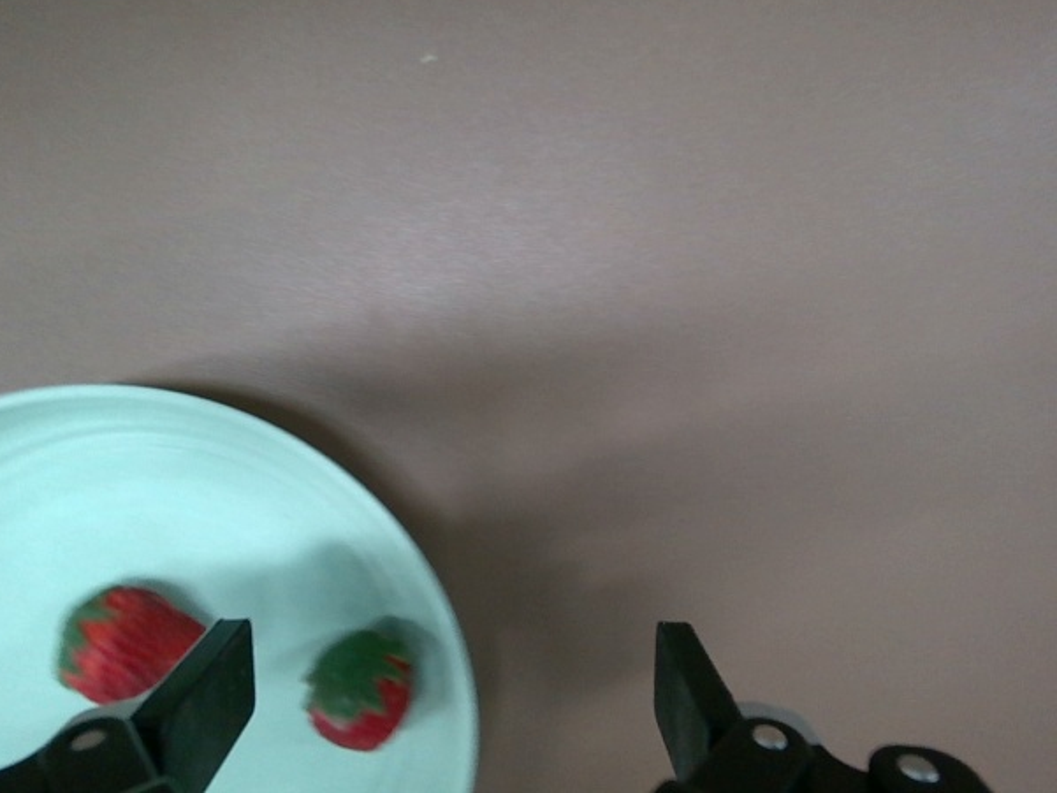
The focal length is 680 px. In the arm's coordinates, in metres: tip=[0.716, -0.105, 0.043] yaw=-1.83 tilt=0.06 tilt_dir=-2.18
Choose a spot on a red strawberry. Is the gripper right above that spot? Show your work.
Red strawberry: pixel (125, 639)
Spot straight below the gripper: (458, 563)
Error right in the picture ≈ -0.091 m
Error up in the picture ≈ -0.009 m
Picture right, in the arm's axes = (cos(yaw), sin(yaw)) = (cos(-1.83), sin(-1.83)) = (-0.256, -0.967)
Picture up, in the arm's axes = (-sin(yaw), cos(yaw)) = (0.967, -0.256)
Move = error right × picture right + error up × picture up = -0.091 × (-0.256, -0.967) + (-0.009) × (0.967, -0.256) = (0.015, 0.090) m
Target = tip + move = (0.716, -0.105) + (0.015, 0.090) = (0.731, -0.015) m
Distance to move = √(0.015² + 0.090²) = 0.091 m
Lined up (within 0.02 m)? 0.091 ≥ 0.02, so no
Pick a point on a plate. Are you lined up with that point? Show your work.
Plate: pixel (74, 489)
Spot straight below the gripper: (458, 563)
Error right in the picture ≈ -0.108 m
Error up in the picture ≈ 0.030 m
Picture right, in the arm's axes = (cos(yaw), sin(yaw)) = (cos(-1.83), sin(-1.83)) = (-0.256, -0.967)
Picture up, in the arm's axes = (-sin(yaw), cos(yaw)) = (0.967, -0.256)
Move = error right × picture right + error up × picture up = -0.108 × (-0.256, -0.967) + 0.030 × (0.967, -0.256) = (0.057, 0.097) m
Target = tip + move = (0.716, -0.105) + (0.057, 0.097) = (0.773, -0.008) m
Distance to move = √(0.057² + 0.097²) = 0.113 m
Lined up (within 0.02 m)? 0.113 ≥ 0.02, so no
